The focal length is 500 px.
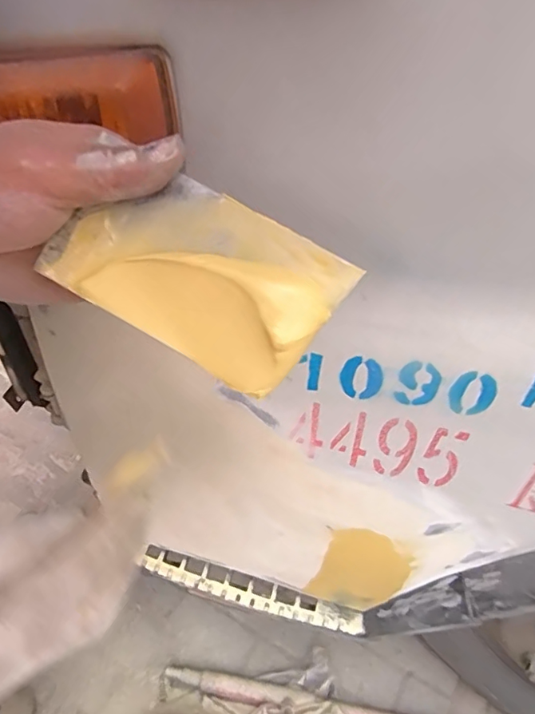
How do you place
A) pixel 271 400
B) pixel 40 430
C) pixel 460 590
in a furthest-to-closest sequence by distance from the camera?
pixel 40 430, pixel 460 590, pixel 271 400

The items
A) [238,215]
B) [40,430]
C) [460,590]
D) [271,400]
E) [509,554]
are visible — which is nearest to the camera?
[238,215]

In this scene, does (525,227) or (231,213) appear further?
(525,227)

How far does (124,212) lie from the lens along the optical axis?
24.1cm

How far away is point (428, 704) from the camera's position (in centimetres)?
99.7

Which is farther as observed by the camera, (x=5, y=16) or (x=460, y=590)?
(x=460, y=590)

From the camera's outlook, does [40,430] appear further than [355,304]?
Yes

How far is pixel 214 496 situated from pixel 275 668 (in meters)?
0.68

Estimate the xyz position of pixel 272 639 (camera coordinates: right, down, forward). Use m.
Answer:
(0.011, 0.608, 1.083)

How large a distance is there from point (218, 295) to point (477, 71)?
16.0 centimetres

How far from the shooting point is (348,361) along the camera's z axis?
365 mm

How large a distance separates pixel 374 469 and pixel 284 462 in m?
0.08

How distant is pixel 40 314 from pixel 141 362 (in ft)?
0.33

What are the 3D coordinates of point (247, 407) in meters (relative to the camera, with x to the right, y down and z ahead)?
(-0.017, 0.043, 0.430)

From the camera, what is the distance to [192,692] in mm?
1000

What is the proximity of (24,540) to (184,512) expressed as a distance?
368 millimetres

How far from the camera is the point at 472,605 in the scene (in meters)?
0.52

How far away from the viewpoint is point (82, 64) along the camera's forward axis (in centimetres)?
26.1

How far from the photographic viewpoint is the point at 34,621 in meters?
0.23

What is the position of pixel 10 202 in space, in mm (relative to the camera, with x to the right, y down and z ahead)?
(-110, -66, 216)

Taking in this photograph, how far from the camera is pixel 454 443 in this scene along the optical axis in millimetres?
391

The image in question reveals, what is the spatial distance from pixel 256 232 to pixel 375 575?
472 mm

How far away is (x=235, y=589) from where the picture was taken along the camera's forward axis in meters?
0.71
